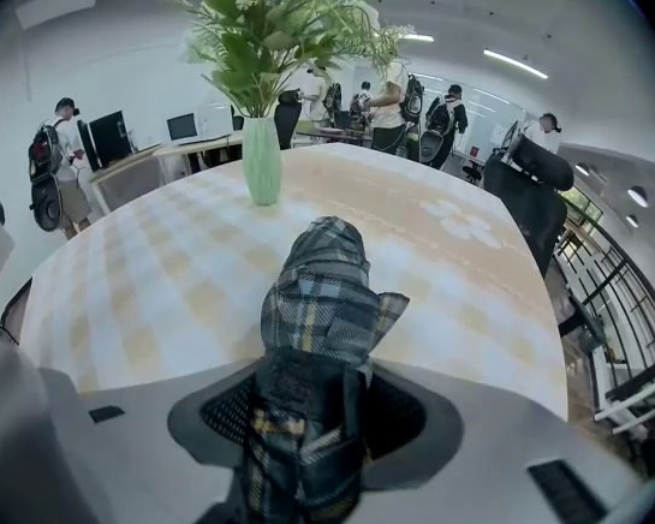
Quick one: the spot at pixel [230, 141] or the spot at pixel [332, 186], which is farther out from the camera? Answer in a sentence. Answer: Comparing the spot at pixel [332, 186] with the spot at pixel [230, 141], the object at greater depth is the spot at pixel [230, 141].
depth from camera for the spot at pixel [180, 141]
Round it. Answer in a sentence. Answer: The spot at pixel [180, 141] appears at a camera distance of 102 centimetres.
is the spot at pixel [215, 317] nearer to camera compared to the spot at pixel [200, 204] Answer: yes
